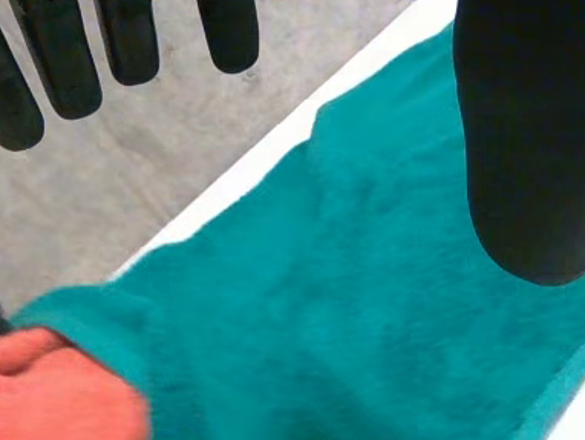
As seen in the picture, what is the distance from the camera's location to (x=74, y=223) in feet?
2.244

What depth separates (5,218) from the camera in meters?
0.642

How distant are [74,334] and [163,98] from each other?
1.419 ft

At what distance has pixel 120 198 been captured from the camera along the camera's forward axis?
0.713 metres

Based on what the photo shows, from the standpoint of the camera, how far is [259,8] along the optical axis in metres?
0.810

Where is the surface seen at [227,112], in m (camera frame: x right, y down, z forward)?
(-0.086, -0.141, 0.788)

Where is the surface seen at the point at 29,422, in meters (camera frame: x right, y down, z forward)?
(-0.124, 0.096, 0.271)

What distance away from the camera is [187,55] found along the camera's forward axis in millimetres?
756

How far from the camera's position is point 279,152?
0.710 meters

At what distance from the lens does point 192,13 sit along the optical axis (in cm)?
75.7

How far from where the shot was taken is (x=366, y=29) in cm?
90.6

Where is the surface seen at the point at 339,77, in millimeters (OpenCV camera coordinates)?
(62, -195, 838)

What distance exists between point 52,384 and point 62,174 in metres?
0.411

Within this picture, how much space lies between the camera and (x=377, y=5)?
91.6 cm

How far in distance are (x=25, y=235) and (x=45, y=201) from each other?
0.045 m
